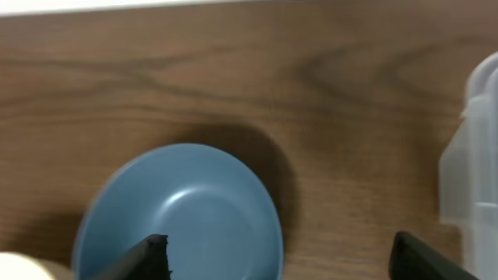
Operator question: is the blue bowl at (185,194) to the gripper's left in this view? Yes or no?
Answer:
yes
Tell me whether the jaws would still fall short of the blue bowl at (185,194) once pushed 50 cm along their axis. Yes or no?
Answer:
no
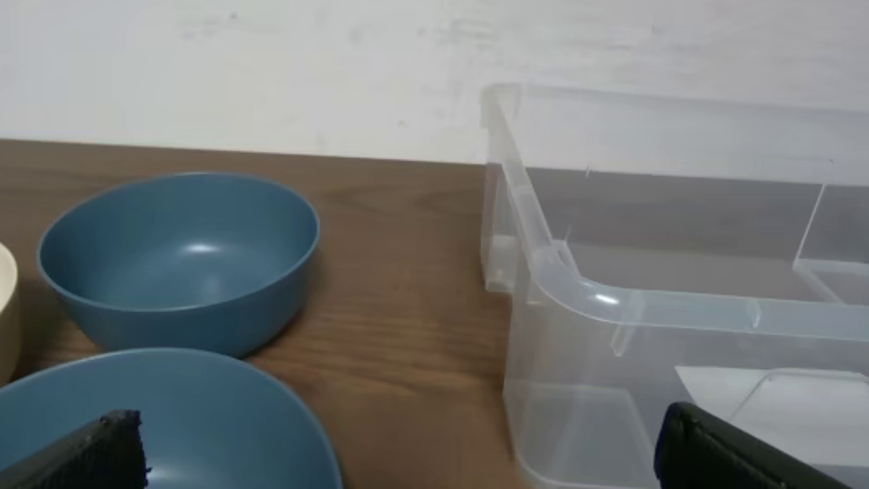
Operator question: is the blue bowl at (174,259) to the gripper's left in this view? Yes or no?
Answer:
yes
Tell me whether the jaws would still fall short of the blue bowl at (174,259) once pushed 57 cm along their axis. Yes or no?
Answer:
no
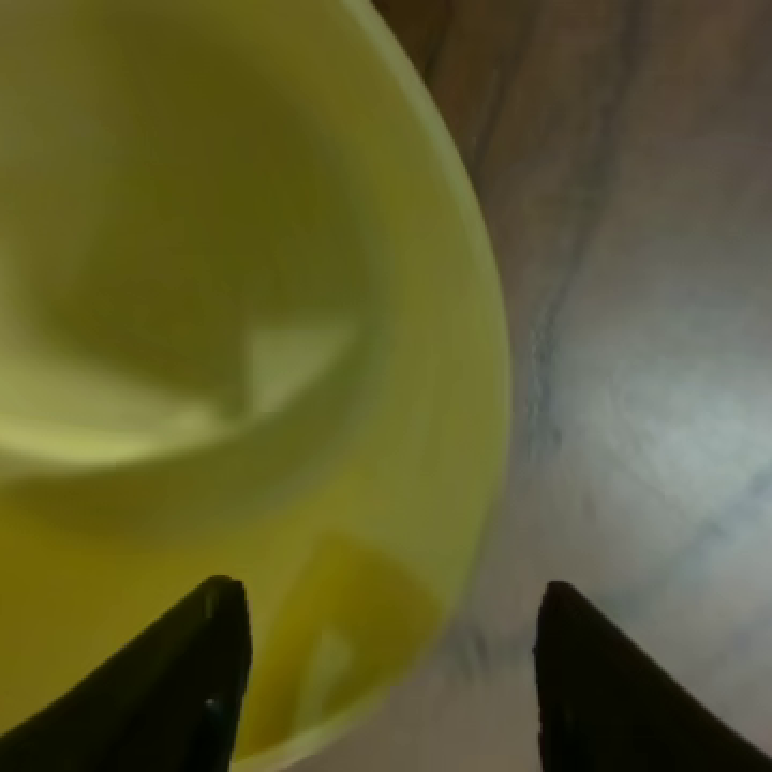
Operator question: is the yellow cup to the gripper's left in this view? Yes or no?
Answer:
yes
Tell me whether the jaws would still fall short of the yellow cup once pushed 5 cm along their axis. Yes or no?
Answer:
no
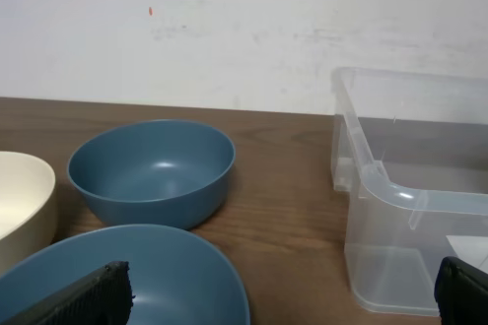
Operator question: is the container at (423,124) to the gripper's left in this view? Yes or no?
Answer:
no
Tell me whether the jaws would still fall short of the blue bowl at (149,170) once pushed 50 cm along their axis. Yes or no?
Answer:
no
